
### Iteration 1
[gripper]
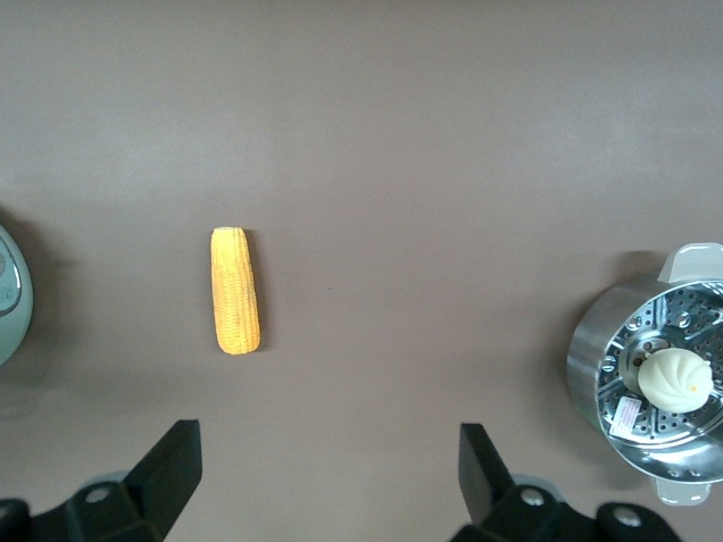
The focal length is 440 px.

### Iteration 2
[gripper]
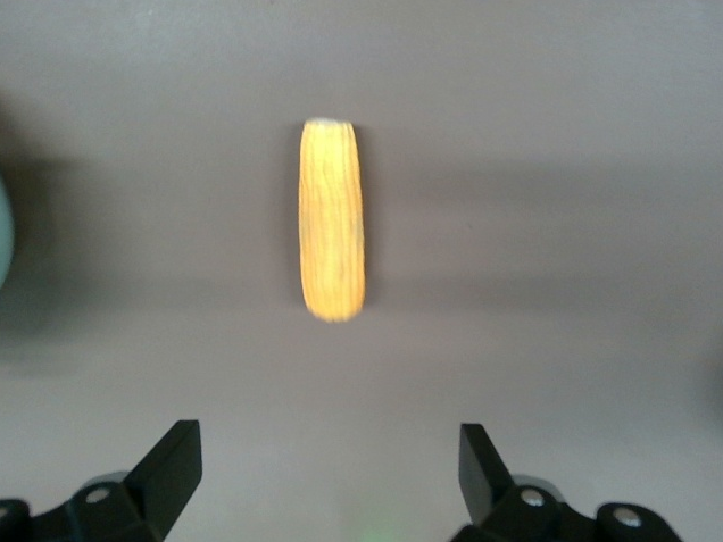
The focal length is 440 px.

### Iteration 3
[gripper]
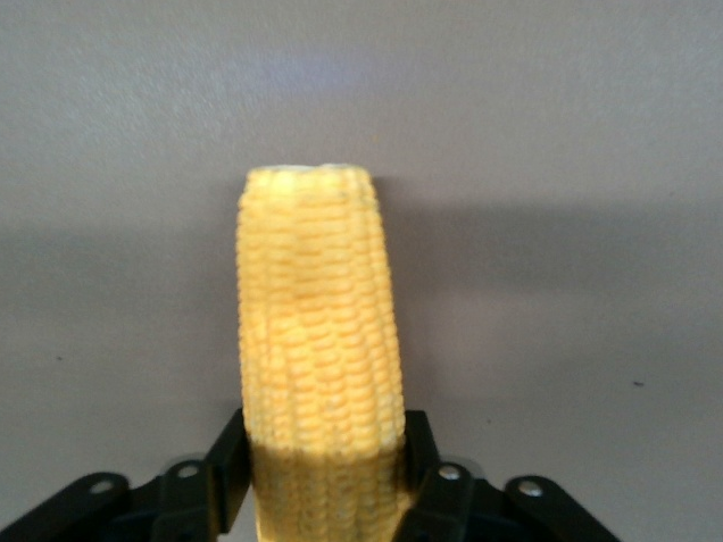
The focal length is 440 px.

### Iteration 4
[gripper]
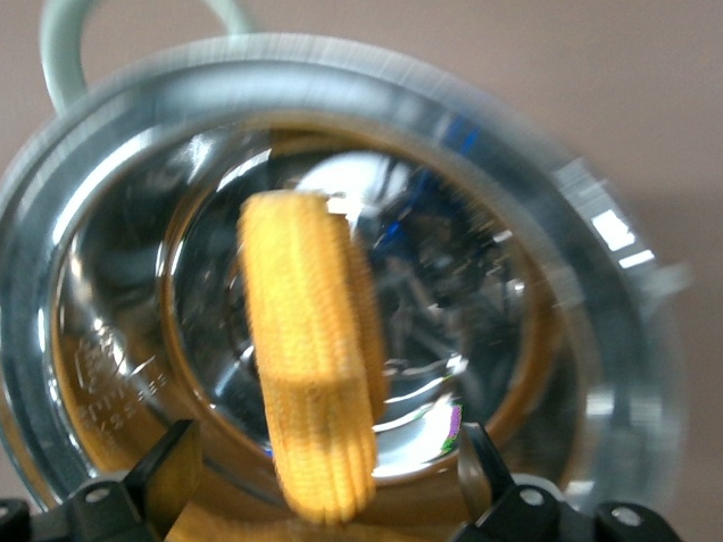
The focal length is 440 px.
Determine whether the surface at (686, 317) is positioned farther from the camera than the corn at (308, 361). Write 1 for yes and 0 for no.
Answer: 1
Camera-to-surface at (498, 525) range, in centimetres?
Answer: Depth: 9.3 cm.
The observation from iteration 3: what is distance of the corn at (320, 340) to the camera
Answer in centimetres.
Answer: Estimated at 11.7 cm.
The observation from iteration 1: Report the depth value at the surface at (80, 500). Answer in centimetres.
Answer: Looks like 10.3 cm.
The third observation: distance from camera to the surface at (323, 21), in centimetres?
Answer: It's 13.5 cm away.
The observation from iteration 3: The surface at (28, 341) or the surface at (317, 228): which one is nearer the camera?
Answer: The surface at (317, 228), I think.
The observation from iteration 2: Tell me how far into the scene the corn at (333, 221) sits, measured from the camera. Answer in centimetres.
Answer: It's 32.2 cm away.
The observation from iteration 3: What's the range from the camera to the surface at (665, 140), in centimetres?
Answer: I'd estimate 14.2 cm.
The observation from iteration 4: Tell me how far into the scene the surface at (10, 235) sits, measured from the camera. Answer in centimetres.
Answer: Estimated at 17.0 cm.
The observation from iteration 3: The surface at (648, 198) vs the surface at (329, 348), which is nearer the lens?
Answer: Going with the surface at (329, 348).
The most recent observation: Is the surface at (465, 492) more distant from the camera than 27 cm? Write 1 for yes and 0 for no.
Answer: 0
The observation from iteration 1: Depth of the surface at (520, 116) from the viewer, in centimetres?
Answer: Its depth is about 52.4 cm.
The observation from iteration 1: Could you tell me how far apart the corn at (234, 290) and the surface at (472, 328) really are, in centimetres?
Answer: The distance is about 29.8 cm.
